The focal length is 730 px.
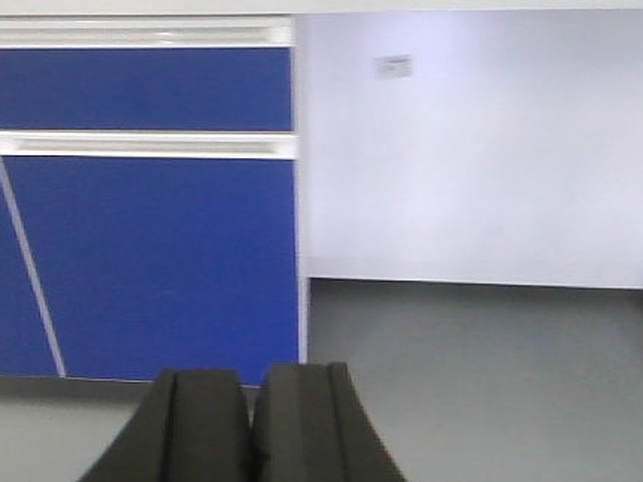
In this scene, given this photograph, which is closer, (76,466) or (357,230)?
(76,466)

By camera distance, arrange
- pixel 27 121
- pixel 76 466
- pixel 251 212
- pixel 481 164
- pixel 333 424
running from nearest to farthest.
pixel 333 424 < pixel 27 121 < pixel 251 212 < pixel 76 466 < pixel 481 164

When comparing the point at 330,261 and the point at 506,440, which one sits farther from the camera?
the point at 330,261

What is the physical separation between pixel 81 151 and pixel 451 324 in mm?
805

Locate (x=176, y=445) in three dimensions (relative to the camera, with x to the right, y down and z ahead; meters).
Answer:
(-0.019, 0.027, 0.095)

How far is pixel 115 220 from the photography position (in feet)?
3.211

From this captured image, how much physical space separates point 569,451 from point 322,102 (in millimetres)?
687

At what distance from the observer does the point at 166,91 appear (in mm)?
865

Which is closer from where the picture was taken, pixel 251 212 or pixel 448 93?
pixel 251 212

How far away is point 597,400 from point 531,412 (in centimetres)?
11.6

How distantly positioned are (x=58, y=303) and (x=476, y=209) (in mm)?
762

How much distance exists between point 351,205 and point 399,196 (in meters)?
0.089

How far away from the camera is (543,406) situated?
4.210 feet

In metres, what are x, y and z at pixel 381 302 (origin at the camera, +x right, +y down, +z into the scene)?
(0.117, 0.122, 1.482)

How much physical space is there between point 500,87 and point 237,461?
1.218 meters

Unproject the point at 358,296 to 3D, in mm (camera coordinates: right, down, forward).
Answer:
(74, 111, 1493)

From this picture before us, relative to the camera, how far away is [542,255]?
1456 mm

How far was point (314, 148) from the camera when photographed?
1312 mm

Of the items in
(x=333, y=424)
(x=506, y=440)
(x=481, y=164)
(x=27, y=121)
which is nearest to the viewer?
(x=333, y=424)

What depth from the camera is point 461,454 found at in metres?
1.204

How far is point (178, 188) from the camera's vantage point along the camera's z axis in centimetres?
94.7

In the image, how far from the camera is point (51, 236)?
0.998m

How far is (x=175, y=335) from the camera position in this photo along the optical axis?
111.1 centimetres
